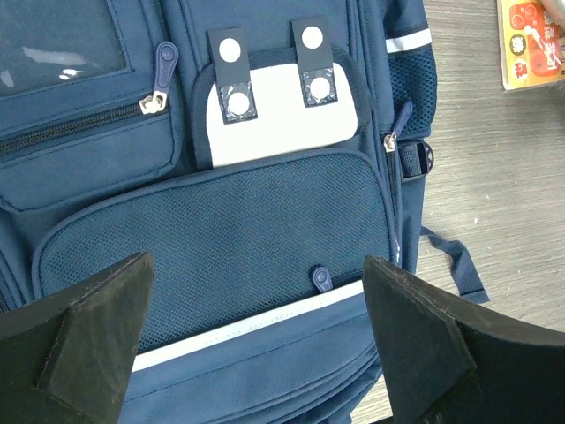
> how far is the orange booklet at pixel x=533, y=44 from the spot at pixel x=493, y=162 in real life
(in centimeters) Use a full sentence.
The spot at pixel x=493, y=162 and the orange booklet at pixel x=533, y=44 sit about 12.8 cm from each other.
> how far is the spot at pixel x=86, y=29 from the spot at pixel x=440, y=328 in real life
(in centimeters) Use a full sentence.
The spot at pixel x=440, y=328 and the spot at pixel x=86, y=29 sit about 23.2 cm from each other.
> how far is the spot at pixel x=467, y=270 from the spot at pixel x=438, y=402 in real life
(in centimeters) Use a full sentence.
The spot at pixel x=438, y=402 and the spot at pixel x=467, y=270 sit about 35.1 cm from each other.
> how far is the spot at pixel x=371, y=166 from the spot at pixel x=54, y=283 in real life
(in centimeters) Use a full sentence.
The spot at pixel x=54, y=283 and the spot at pixel x=371, y=166 sit about 22.3 cm from each other.
